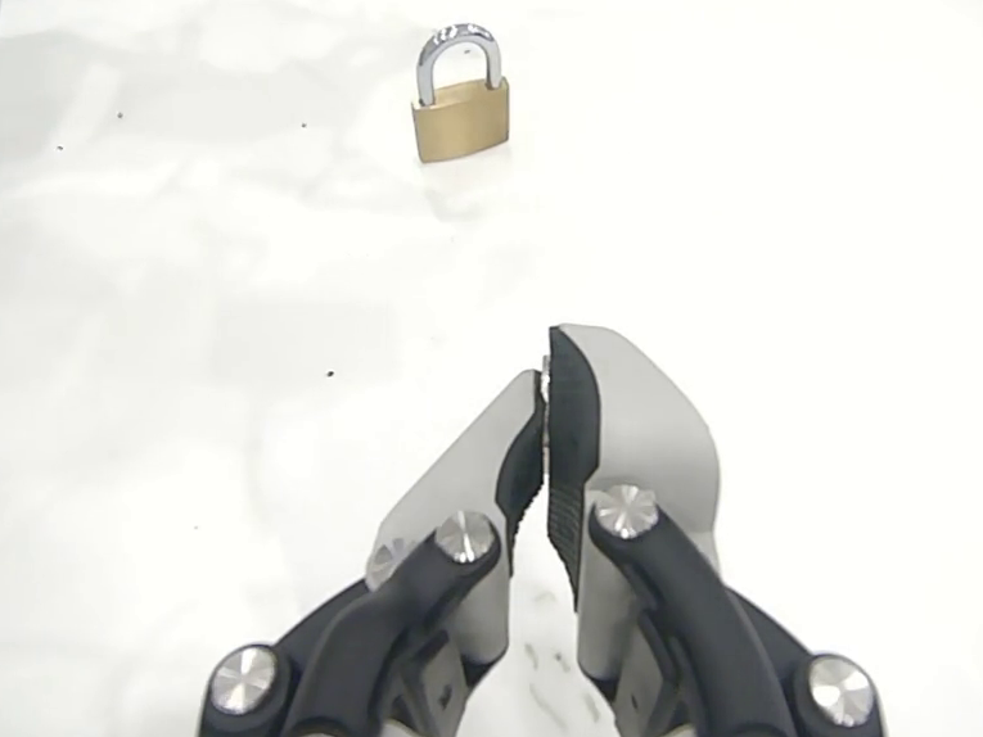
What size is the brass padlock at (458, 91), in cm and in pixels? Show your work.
Actual span ≈ 5.7 cm
Edges: (450, 26), (467, 153)
Span in pixels = √((467 − 450)² + (153 − 26)²) = 128 px
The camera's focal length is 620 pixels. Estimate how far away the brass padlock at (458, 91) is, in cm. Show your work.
Depth = focal length × actual span ÷ span in pixels = 620 × 5.7 ÷ 128 = 27.6 cm
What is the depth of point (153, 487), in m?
0.218
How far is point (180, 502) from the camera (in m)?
0.216
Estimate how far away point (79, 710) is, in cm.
18.6
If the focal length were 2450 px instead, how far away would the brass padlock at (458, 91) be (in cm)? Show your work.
Depth = focal length × actual span ÷ span in pixels = 2450 × 5.7 ÷ 128 = 109.1 cm
